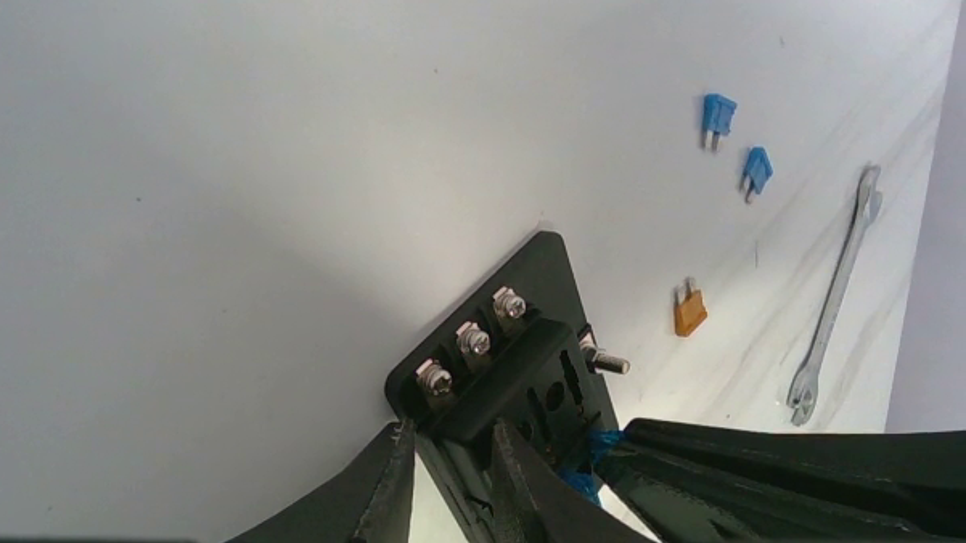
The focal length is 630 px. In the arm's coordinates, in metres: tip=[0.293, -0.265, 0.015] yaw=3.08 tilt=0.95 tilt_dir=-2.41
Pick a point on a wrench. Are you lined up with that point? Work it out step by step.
Wrench: at (802, 394)
Going straight down, the gripper lands at: (424, 428)
Gap right in the image ≈ 0.301 m
Gap up in the image ≈ -0.062 m (measured parallel to the ground, though from here the point appears above the landing spot)
Image right, in the arm's axes = (cos(yaw), sin(yaw)) = (cos(3.08), sin(3.08)) = (-0.998, 0.062)
Image up, in the arm's axes = (-sin(yaw), cos(yaw)) = (-0.062, -0.998)
Move = gap right × image right + gap up × image up = 0.301 × (-0.998, 0.062) + (-0.062) × (-0.062, -0.998) = (-0.297, 0.081) m
Target = tip + move = (0.293, -0.265) + (-0.297, 0.081) = (-0.004, -0.184) m
Distance to move = √((-0.297)² + 0.081²) = 0.308 m
Lined up (within 0.02 m)? 0.308 ≥ 0.02, so no
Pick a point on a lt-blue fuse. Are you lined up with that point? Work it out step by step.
Lt-blue fuse: at (757, 174)
Going straight down, the gripper lands at: (424, 428)
Gap right in the image ≈ 0.202 m
Gap up in the image ≈ 0.062 m
Image right, in the arm's axes = (cos(yaw), sin(yaw)) = (cos(3.08), sin(3.08)) = (-0.998, 0.062)
Image up, in the arm's axes = (-sin(yaw), cos(yaw)) = (-0.062, -0.998)
Move = gap right × image right + gap up × image up = 0.202 × (-0.998, 0.062) + 0.062 × (-0.062, -0.998) = (-0.205, -0.049) m
Target = tip + move = (0.293, -0.265) + (-0.205, -0.049) = (0.088, -0.314) m
Distance to move = √((-0.205)² + (-0.049)²) = 0.211 m
Lined up (within 0.02 m)? 0.211 ≥ 0.02, so no
